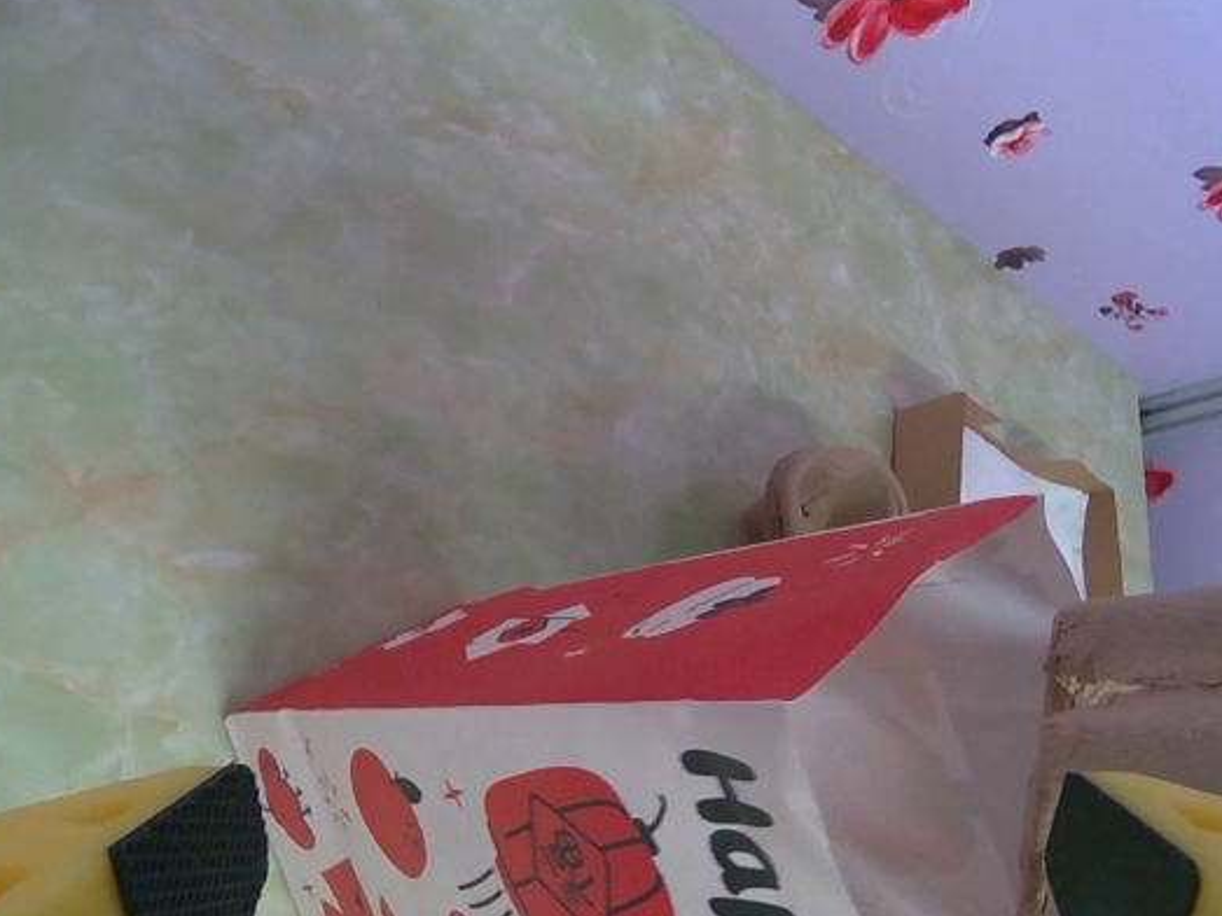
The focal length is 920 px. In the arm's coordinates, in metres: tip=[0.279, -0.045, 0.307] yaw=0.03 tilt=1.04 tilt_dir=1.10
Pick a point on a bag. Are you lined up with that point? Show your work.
Bag: at (667, 847)
Where the gripper would land if lowered vertically: (112, 775)
Error right in the picture: about 0.049 m
Error up in the picture: about -0.012 m
Picture right, in the arm's axes = (cos(yaw), sin(yaw)) = (cos(0.03), sin(0.03)) = (1.000, 0.030)
Picture up, in the arm's axes = (-sin(yaw), cos(yaw)) = (-0.030, 1.000)
Move = error right * picture right + error up * picture up = 0.049 * (1.000, 0.030) + (-0.012) * (-0.030, 1.000) = (0.049, -0.011) m
Target = tip + move = (0.279, -0.045) + (0.049, -0.011) = (0.328, -0.056) m
Distance to move = sqrt(0.049^2 + (-0.011)^2) = 0.050 m
Lined up (within 0.02 m)? 0.050 >= 0.02, so no
